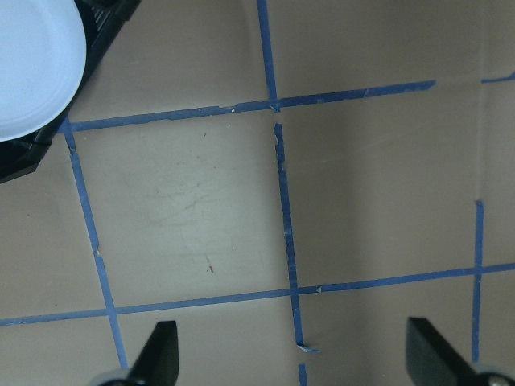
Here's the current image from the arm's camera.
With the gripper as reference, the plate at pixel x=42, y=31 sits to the left.
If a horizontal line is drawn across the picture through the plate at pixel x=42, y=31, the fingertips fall below it.
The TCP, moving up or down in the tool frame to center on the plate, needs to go 0.201 metres up.
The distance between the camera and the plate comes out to 0.389 metres.
